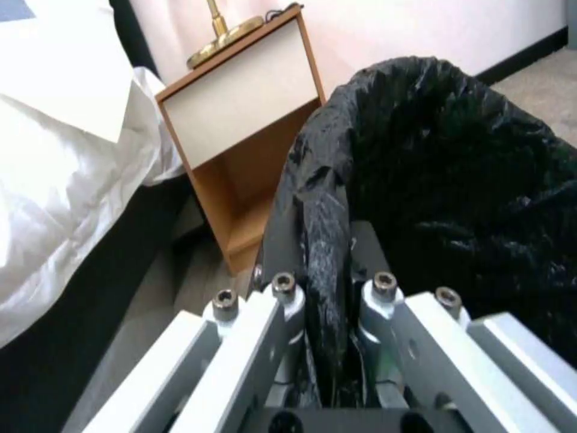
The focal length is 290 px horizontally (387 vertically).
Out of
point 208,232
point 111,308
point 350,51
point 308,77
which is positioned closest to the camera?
point 111,308

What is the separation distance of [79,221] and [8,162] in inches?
4.39

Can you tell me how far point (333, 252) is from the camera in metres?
0.098

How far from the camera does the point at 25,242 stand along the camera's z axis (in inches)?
13.81

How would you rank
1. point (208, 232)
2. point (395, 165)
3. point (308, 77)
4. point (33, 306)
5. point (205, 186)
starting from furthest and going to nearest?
point (208, 232) → point (205, 186) → point (308, 77) → point (33, 306) → point (395, 165)

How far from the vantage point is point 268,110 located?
29.37 inches

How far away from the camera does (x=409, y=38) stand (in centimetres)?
100.2

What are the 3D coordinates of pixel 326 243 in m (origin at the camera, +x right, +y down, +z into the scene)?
(0.013, 0.007, 0.098)

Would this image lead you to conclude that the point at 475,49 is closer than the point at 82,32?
No

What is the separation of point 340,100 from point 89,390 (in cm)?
50.7

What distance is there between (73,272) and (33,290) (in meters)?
0.075

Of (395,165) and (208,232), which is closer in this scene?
(395,165)

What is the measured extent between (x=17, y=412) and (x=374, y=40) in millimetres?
1099

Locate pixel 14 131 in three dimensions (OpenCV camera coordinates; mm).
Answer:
(-361, -83, 382)

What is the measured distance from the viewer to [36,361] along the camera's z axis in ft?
1.243

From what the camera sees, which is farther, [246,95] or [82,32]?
[246,95]

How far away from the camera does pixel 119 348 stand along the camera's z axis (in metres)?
0.521

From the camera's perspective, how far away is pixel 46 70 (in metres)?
0.414

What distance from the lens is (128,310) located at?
0.596 m

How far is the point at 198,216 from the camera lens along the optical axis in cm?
119.1

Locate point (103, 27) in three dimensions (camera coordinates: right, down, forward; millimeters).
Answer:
(-296, -224, 463)

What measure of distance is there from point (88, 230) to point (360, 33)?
2.996ft

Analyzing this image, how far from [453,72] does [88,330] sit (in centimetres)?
55.3
